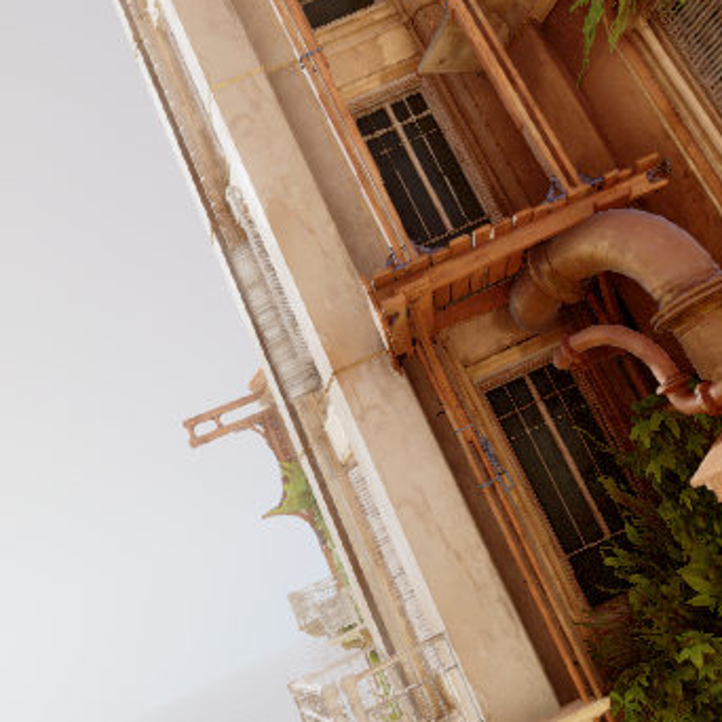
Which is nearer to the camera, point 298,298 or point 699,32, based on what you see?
point 699,32

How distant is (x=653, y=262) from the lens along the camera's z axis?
5.14 metres

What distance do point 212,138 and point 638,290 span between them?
6.70 metres

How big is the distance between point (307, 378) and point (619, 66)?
17.6 feet

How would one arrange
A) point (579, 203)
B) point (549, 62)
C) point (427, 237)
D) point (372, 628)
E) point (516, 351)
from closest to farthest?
point (579, 203) → point (549, 62) → point (516, 351) → point (427, 237) → point (372, 628)

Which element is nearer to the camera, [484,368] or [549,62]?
[549,62]

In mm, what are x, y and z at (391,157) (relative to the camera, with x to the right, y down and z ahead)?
(409, -2476, 8440)

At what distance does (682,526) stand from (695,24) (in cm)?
434

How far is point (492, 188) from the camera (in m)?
7.83

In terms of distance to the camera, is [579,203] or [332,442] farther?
[332,442]

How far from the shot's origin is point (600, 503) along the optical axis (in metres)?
6.91

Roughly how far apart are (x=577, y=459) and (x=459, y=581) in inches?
74.7

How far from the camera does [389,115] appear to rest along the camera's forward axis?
8574mm

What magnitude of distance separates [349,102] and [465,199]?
1902 mm

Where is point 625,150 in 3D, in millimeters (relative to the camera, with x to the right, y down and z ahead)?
(2494, -1946, 6270)

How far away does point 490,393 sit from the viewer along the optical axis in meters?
7.41

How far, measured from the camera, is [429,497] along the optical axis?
662cm

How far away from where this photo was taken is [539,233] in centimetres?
577

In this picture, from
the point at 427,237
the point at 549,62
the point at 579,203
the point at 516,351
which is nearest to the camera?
the point at 579,203

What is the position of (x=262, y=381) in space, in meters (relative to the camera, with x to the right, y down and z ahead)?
(-3.37, 0.78, 24.10)

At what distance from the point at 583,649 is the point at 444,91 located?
6.40 metres

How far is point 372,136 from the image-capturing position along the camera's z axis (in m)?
8.52

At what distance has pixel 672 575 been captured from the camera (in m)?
6.05
